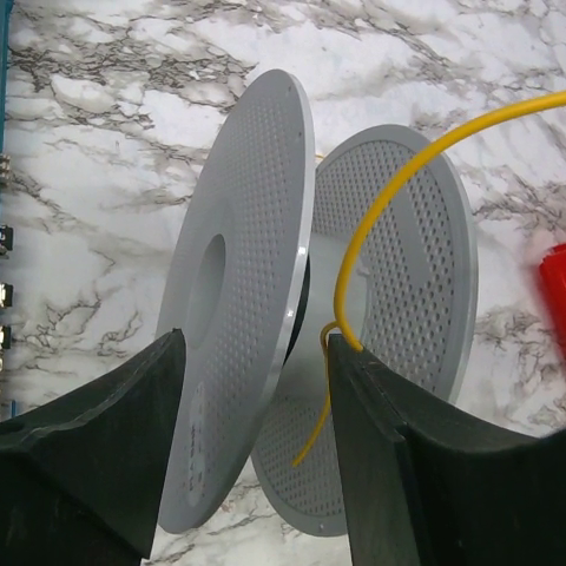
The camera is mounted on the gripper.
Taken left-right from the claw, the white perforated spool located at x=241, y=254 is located 0.7 cm left.
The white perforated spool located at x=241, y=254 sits 16.4 cm from the camera.
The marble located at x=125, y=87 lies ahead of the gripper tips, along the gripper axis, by 23.4 cm.
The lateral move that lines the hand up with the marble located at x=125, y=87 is 10.1 cm left.
